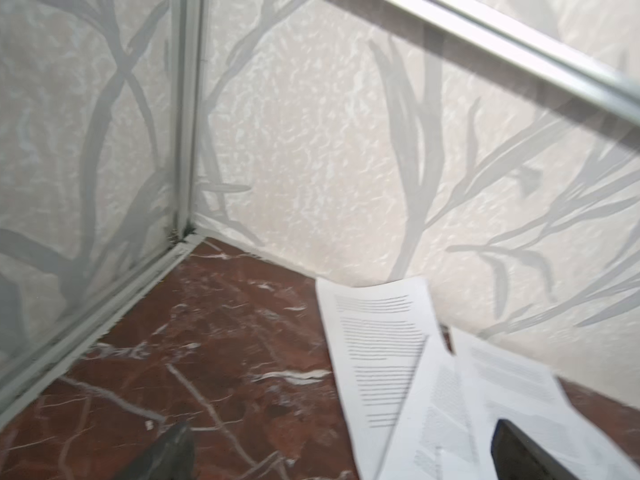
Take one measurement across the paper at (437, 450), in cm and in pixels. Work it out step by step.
True size ≈ 10.3 cm
Edges: (393, 434), (471, 463)
Size in the image = sqrt((471 - 393)^2 + (463 - 434)^2) = 83 px
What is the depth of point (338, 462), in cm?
31.2
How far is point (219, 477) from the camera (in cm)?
26.8
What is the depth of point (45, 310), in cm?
34.7
